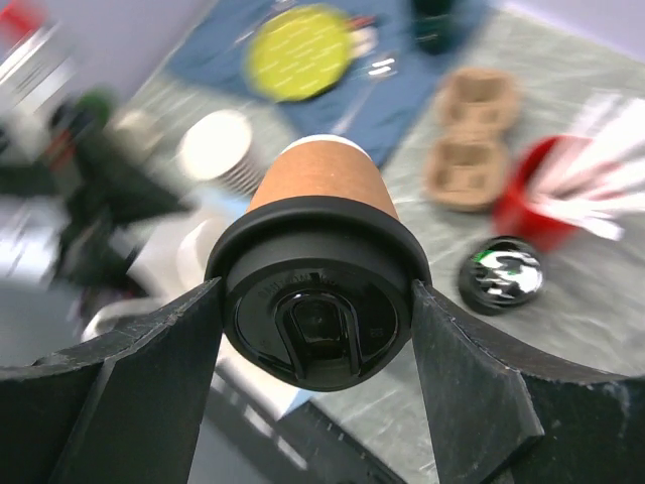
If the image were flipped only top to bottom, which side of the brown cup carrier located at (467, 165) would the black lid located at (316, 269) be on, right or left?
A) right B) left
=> B)
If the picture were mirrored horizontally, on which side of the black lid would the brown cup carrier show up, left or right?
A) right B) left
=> B)
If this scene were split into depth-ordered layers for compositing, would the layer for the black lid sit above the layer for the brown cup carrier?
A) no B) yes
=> B)
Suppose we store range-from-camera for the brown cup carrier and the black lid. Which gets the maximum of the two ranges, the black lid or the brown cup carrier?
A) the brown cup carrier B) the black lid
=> A)
